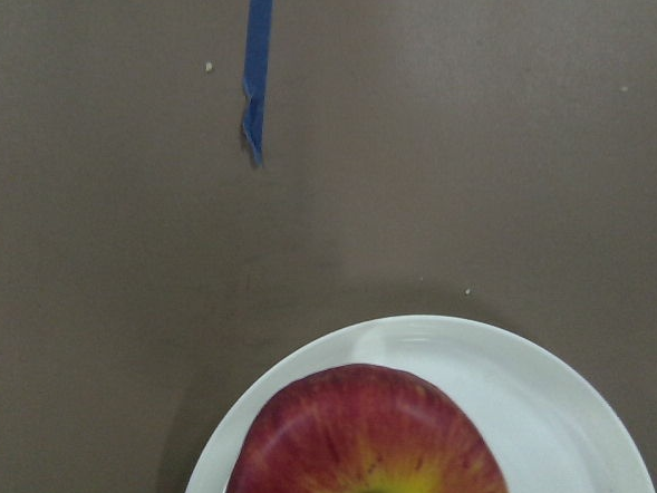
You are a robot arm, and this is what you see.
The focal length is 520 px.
The estimated depth of the spot at column 90, row 64 from the camera is 21.8 centimetres.
The spot at column 196, row 65 appears at a camera distance of 22.0 centimetres.
The camera's distance to the spot at column 455, row 223 comes out to 22.1 centimetres.
Looking through the camera, the spot at column 121, row 241 is about 21.4 centimetres away.
The spot at column 580, row 483 lies at a distance from the spot at column 121, row 241 of about 21.0 centimetres.
By my estimate, the spot at column 580, row 483 is 20.7 centimetres from the camera.
